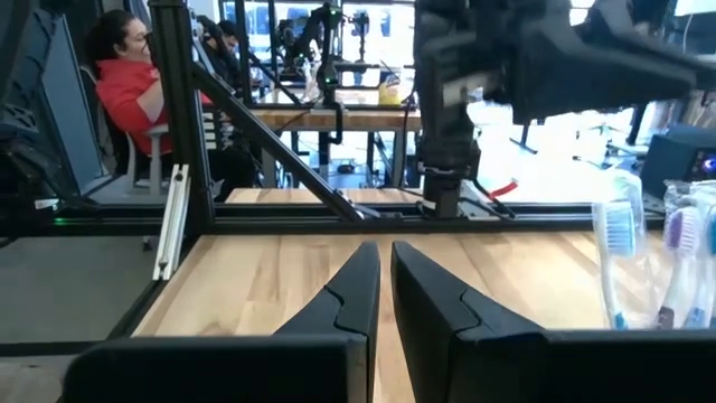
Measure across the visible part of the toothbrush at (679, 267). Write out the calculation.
True span ≈ 6.1 cm
Edges: (676, 306), (685, 207)
Apparent span = √((685 - 676)² + (306 - 207)²) = 99 px
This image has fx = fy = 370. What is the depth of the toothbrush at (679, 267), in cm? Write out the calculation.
Depth = focal length · true span / apparent span = 370 · 6.1 / 99 = 22.8 cm
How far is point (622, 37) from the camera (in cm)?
18.4
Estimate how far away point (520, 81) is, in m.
0.216
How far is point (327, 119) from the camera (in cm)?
147.6
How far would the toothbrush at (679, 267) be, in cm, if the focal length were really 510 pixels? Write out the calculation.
Depth = focal length · true span / apparent span = 510 · 6.1 / 99 = 31.4 cm
